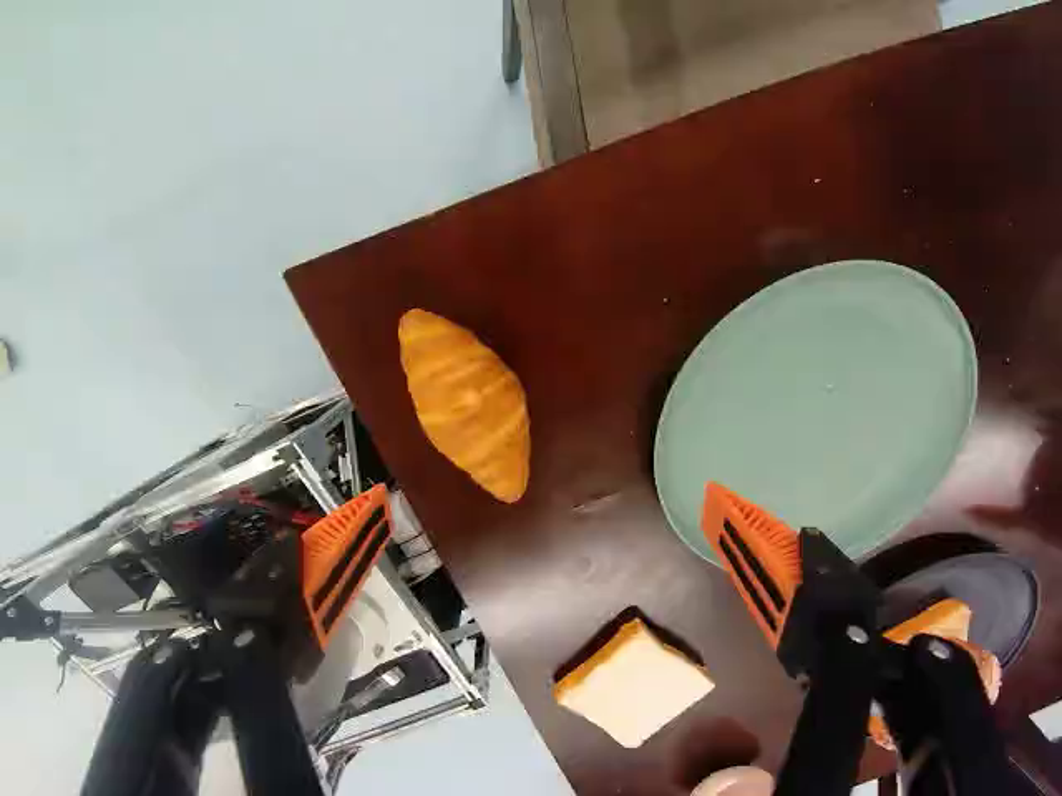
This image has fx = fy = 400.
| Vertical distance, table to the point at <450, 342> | 30 mm |
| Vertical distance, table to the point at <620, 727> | 21 mm |
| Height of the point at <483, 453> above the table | 41 mm |
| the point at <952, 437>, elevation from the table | 16 mm |
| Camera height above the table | 278 mm |
